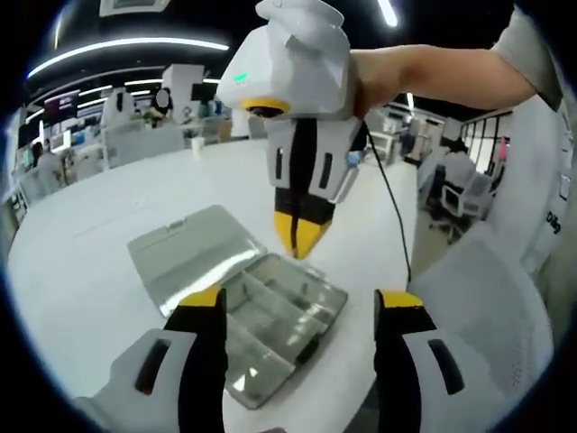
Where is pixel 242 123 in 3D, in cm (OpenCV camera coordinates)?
(-43.5, -69.3, 138.4)

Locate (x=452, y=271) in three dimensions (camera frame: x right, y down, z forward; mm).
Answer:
(226, 90, 198)

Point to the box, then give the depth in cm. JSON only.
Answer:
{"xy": [270, 311], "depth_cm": 21.5}

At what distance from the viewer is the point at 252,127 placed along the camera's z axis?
1.393 meters

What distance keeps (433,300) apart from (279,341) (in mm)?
217

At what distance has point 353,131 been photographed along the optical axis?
11.6 cm

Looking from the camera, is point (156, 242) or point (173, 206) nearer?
point (156, 242)

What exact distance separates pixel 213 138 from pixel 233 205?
260.7cm

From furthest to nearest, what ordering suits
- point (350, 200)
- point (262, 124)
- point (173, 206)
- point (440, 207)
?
point (440, 207) > point (262, 124) > point (350, 200) > point (173, 206)

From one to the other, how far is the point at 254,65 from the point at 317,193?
0.099 metres

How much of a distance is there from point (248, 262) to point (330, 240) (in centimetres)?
18.2

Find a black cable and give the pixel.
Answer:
(395, 204)

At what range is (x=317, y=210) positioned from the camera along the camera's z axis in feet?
0.484

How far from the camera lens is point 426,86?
129 mm

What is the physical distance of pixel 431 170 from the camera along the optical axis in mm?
1034

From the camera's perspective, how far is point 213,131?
251.6 cm

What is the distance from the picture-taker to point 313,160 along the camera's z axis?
0.157 metres

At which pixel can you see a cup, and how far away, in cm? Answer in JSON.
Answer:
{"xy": [196, 142], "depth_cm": 83.0}

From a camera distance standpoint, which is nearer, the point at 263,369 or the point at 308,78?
the point at 308,78

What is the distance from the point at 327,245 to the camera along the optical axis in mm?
352
